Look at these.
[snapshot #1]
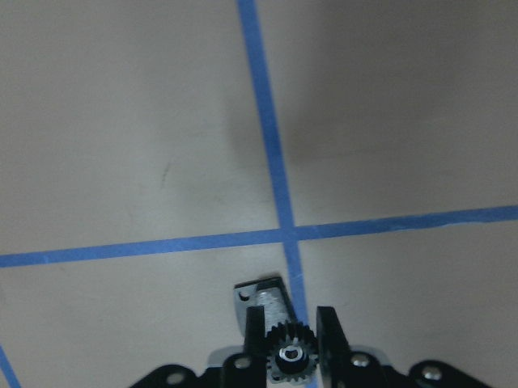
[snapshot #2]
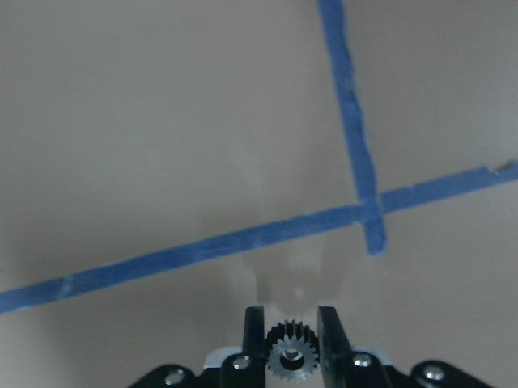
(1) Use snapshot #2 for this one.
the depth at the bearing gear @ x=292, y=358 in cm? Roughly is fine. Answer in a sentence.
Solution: The z-distance from the camera to the bearing gear @ x=292, y=358 is 12 cm.
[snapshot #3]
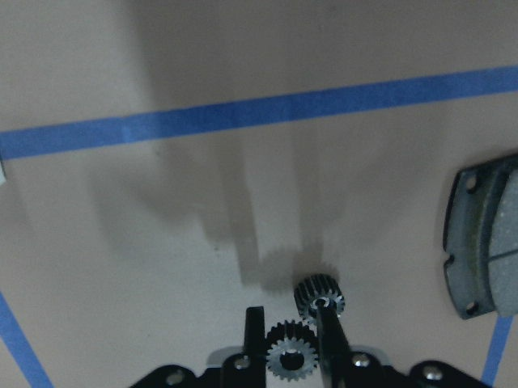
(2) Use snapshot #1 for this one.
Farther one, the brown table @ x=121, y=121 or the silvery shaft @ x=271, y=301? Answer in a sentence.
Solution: Given the brown table @ x=121, y=121 and the silvery shaft @ x=271, y=301, the farther one from the lens is the silvery shaft.
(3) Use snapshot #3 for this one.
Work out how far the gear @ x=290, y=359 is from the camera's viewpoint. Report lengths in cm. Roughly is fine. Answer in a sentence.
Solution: By my estimate, the gear @ x=290, y=359 is 12 cm from the camera.
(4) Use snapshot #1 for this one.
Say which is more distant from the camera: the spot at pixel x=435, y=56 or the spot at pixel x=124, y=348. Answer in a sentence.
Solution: Depth comparison of the spot at pixel x=435, y=56 and the spot at pixel x=124, y=348: the farther is the spot at pixel x=124, y=348.
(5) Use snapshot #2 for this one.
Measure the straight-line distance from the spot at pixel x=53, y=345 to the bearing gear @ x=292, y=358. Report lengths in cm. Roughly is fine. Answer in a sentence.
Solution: A string stretched from the spot at pixel x=53, y=345 to the bearing gear @ x=292, y=358 would measure 12 cm.
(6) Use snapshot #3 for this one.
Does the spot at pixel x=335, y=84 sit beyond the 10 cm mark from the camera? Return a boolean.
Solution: True
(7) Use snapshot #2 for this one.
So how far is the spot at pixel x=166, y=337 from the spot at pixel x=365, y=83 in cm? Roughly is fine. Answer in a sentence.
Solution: The distance of the spot at pixel x=166, y=337 from the spot at pixel x=365, y=83 is about 14 cm.
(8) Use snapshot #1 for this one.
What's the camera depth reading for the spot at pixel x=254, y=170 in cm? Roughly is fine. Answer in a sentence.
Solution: The z-distance from the camera to the spot at pixel x=254, y=170 is 23 cm.
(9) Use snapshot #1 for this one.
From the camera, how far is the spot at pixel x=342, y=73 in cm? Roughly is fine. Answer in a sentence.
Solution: The distance between the lens and the spot at pixel x=342, y=73 is 20 cm.
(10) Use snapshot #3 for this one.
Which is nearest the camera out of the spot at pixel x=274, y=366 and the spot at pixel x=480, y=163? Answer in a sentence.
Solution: Comparing how far the spot at pixel x=274, y=366 and the spot at pixel x=480, y=163 are from the camera, the nearer is the spot at pixel x=274, y=366.
